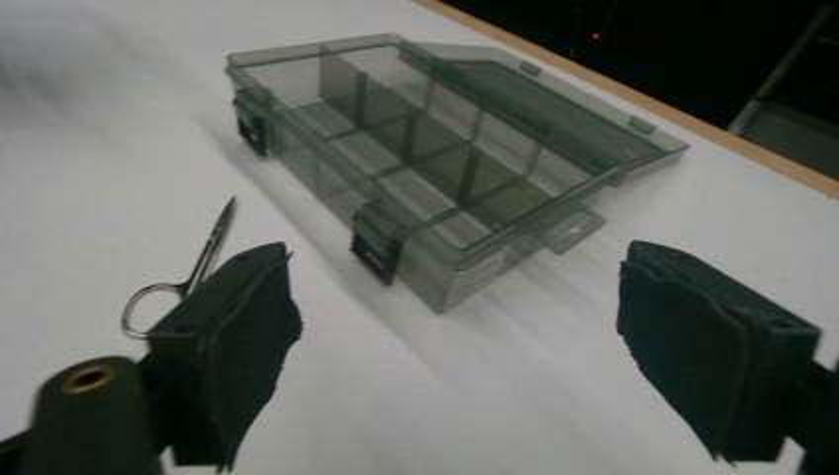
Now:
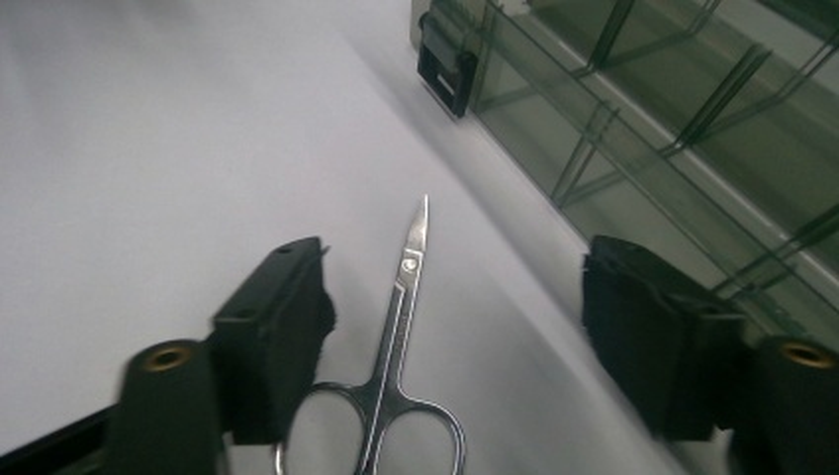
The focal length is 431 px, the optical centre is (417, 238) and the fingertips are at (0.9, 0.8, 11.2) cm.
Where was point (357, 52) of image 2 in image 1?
[199, 125]
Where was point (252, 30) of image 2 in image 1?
[126, 113]
